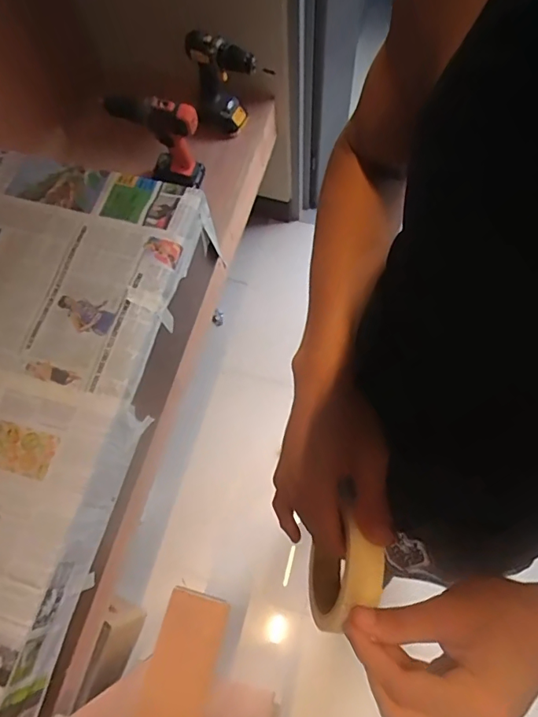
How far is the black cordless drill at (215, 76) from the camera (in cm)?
103.1
